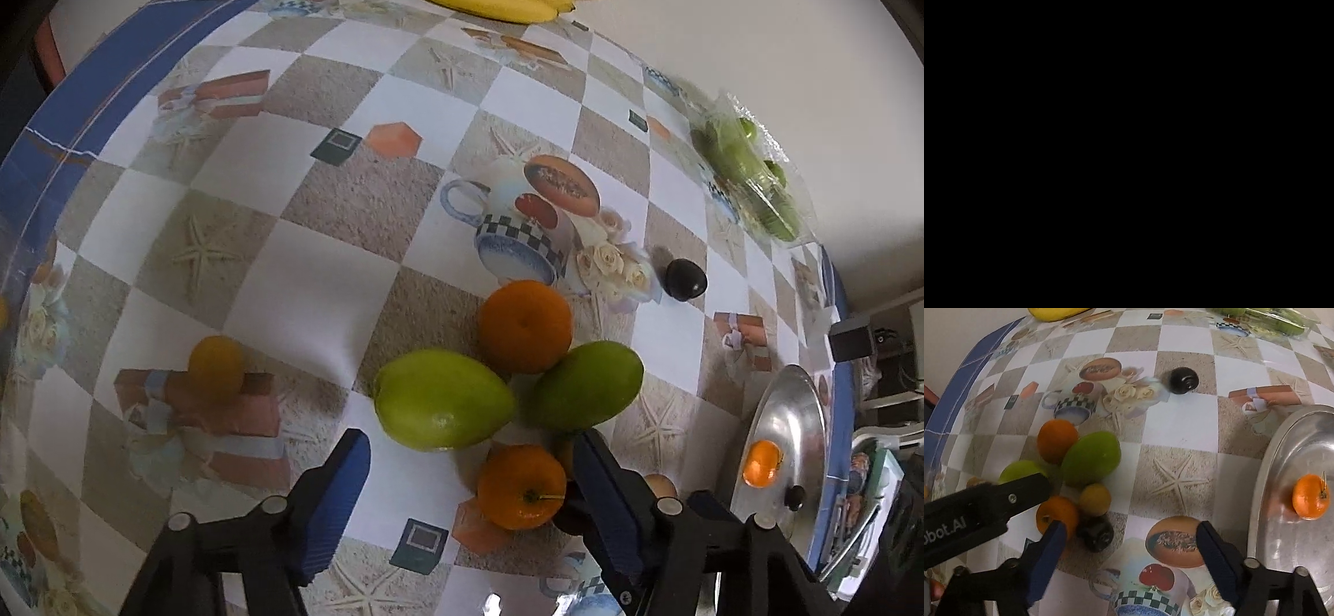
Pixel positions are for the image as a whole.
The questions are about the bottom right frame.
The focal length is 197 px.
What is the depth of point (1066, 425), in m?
0.159
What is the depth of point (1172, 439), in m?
0.164
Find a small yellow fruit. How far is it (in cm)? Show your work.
Pixel: (1095, 499)
Endpoints: (1087, 515), (1102, 485)
Apparent size = √((1102 - 1087)² + (515 - 485)²) = 34 px
True size ≈ 2.5 cm
Distance = focal length · true size / apparent size = 197 · 2.5 / 34 = 14.5 cm
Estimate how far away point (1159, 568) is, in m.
0.135
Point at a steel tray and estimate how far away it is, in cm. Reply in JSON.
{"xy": [1291, 539], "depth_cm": 11.5}
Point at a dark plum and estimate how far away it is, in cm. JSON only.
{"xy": [1095, 533], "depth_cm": 13.3}
